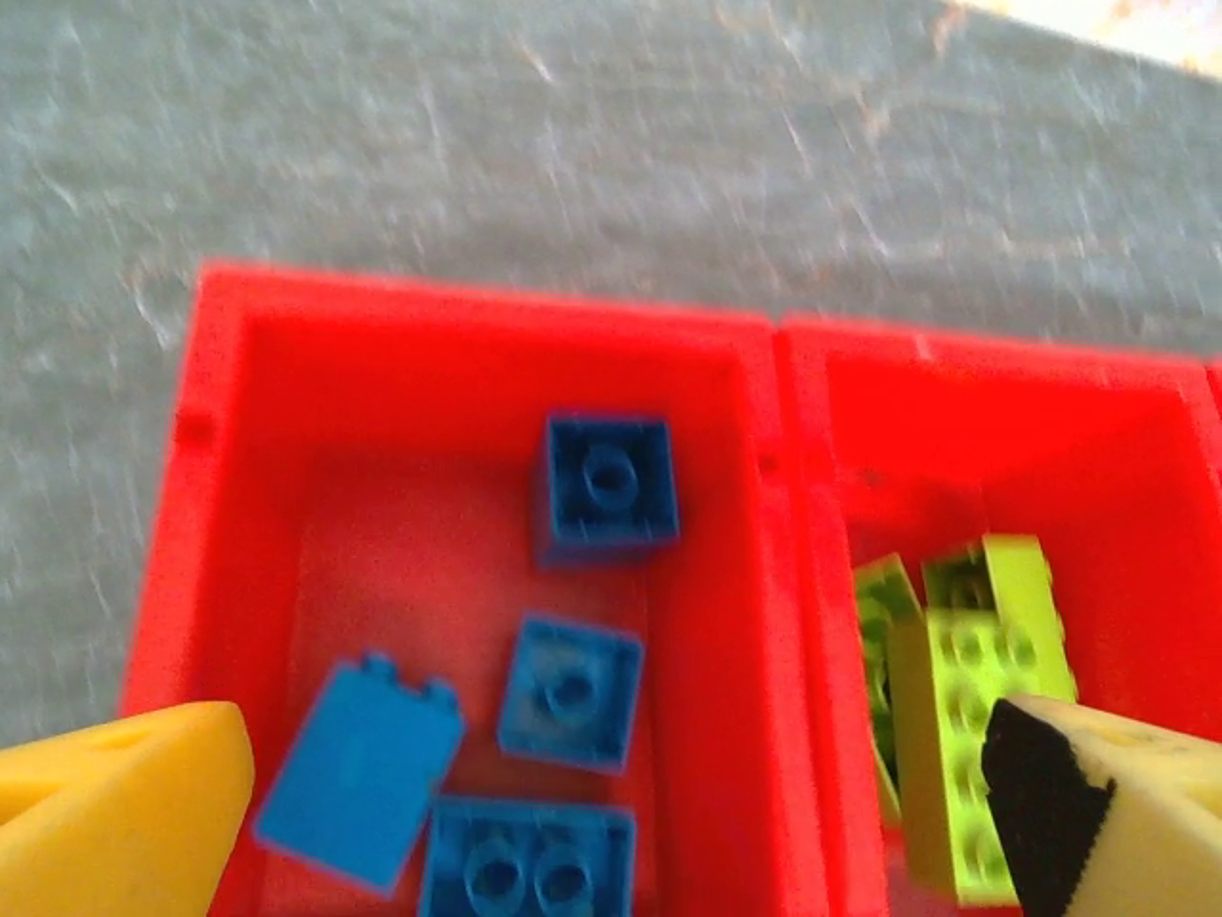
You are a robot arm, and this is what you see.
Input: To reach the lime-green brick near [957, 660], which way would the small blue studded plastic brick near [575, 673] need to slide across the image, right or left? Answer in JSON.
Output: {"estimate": "right"}
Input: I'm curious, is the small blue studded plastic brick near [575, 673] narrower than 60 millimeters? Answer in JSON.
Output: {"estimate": true}
